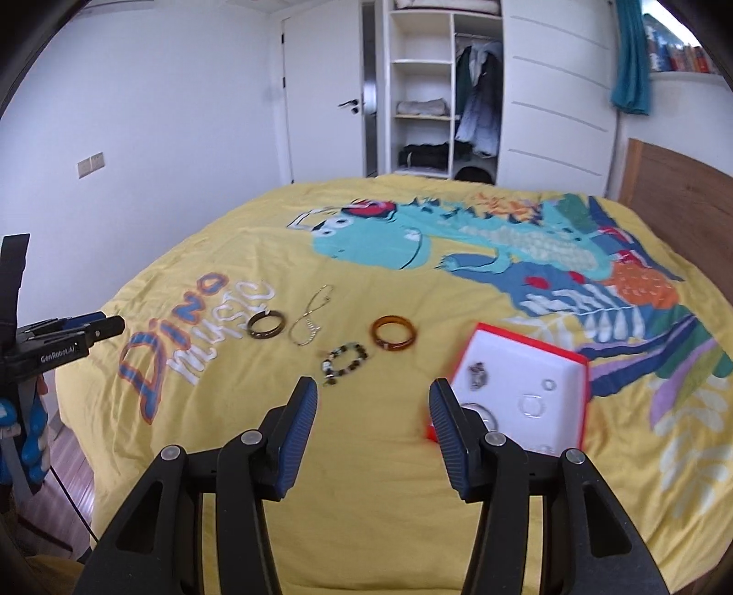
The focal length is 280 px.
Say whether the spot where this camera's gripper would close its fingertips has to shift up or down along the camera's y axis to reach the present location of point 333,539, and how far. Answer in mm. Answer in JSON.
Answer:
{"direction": "down", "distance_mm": 208}

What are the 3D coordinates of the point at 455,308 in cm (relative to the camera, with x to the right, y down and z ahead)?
(15.5, -0.6, 51.3)

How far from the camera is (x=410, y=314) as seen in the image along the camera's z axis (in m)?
0.512

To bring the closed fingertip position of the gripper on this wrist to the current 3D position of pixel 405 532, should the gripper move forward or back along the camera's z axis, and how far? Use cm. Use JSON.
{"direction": "forward", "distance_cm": 10.5}

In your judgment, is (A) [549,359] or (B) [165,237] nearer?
(A) [549,359]

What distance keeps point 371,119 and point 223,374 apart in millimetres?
2072

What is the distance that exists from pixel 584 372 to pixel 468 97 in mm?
1655

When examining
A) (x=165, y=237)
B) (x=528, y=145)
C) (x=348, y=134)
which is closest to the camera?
(x=528, y=145)

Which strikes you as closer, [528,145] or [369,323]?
[369,323]

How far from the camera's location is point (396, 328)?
48.6 cm

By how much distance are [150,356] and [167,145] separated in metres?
1.624

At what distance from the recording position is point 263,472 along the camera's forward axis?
6.6 cm

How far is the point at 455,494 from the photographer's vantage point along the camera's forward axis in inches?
10.43

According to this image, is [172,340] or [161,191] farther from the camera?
[161,191]

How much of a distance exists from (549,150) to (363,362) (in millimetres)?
1639

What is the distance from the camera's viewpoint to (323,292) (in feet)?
1.875

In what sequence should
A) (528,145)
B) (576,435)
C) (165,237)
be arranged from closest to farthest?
(576,435) → (528,145) → (165,237)

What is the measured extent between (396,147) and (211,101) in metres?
1.406

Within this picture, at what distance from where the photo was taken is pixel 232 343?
458mm

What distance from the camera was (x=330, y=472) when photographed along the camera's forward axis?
0.295 meters

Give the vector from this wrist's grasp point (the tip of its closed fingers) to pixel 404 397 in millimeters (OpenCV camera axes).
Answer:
(43, 82, 251)

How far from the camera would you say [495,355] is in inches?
16.68

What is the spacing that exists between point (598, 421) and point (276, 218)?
1.057m

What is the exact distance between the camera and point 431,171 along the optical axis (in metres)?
1.625

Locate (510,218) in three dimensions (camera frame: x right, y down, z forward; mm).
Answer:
(486, -331, 877)

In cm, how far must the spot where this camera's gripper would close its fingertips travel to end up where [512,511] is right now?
8.8

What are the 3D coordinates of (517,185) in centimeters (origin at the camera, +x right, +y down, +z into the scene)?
(85.6, -74.8, 139.4)
